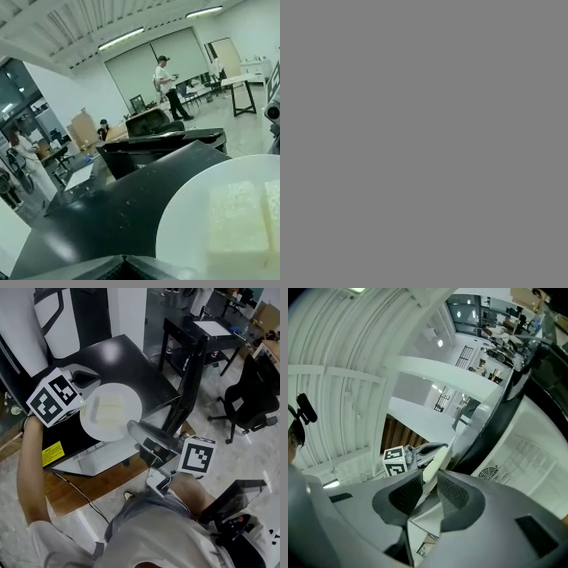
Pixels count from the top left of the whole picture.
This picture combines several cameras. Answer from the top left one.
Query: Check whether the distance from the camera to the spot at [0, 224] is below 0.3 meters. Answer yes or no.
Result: No
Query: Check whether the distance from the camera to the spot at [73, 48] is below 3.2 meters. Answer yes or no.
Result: No
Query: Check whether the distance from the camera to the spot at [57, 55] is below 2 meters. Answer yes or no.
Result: No
